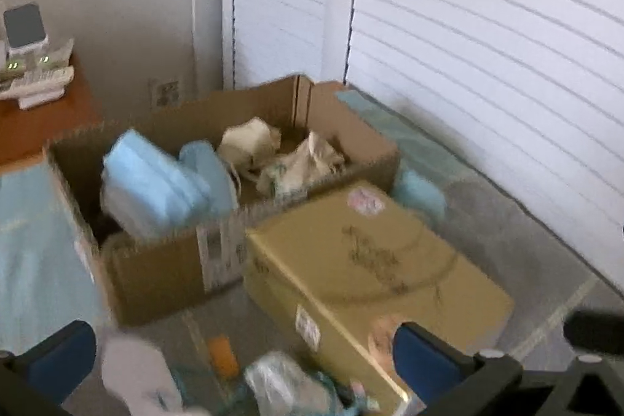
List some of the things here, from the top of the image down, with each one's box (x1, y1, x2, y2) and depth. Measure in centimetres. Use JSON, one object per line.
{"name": "smartphone", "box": [3, 2, 48, 55], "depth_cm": 61.4}
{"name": "open cardboard box", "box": [45, 76, 399, 326], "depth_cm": 25.2}
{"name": "beige crumpled cloth", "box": [257, 132, 346, 196], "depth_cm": 34.7}
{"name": "orange block", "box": [207, 335, 241, 380], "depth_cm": 25.3}

